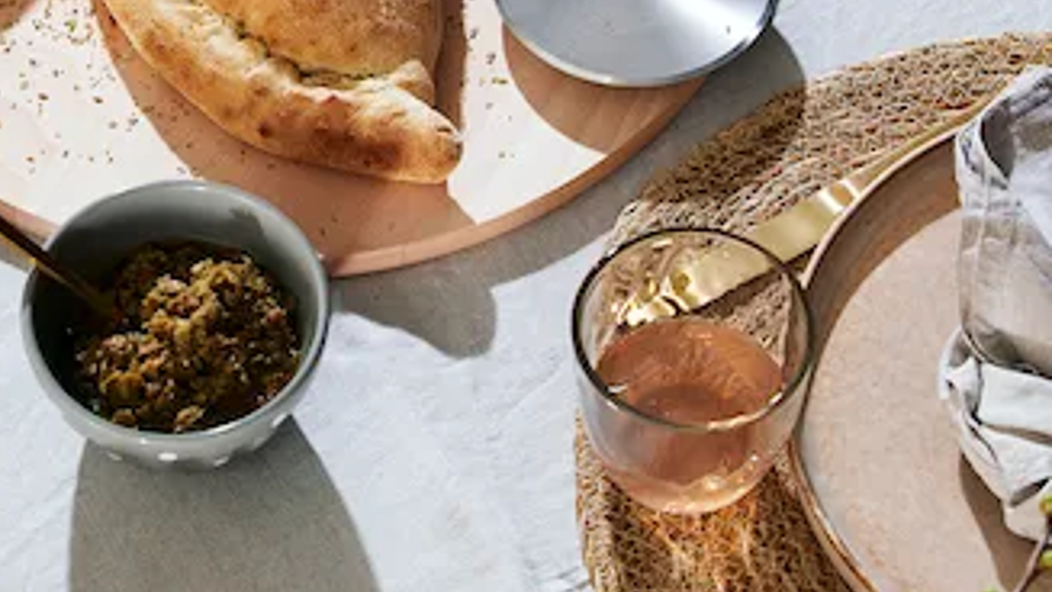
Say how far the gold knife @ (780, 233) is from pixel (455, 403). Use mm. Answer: approximately 122 mm
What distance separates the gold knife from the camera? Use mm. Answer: approximately 1052 mm
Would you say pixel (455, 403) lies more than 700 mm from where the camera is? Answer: yes
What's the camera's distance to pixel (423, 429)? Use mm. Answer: approximately 1037 mm
